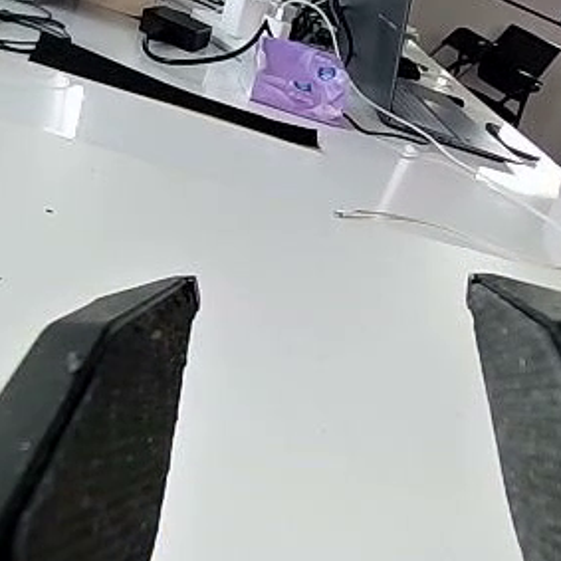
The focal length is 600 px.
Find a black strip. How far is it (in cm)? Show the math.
Location: (56, 54)
Opposite edges: (36, 46), (316, 140)
Apparent span = sqrt((316 - 36)^2 + (140 - 46)^2) = 295 px
True span ≈ 28.5 cm
Distance from the camera = focal length * true span / apparent span = 600 * 28.5 / 295 = 58.0 cm
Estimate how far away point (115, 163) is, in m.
0.441
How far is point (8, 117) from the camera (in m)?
0.437
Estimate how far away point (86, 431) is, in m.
0.063
